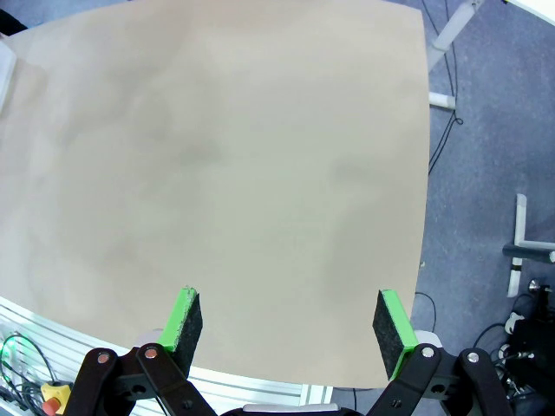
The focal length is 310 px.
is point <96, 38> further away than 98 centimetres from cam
No
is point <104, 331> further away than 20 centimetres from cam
Yes
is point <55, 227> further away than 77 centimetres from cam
No
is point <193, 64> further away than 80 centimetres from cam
No
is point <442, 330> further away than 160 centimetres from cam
No
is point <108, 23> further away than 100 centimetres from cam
No
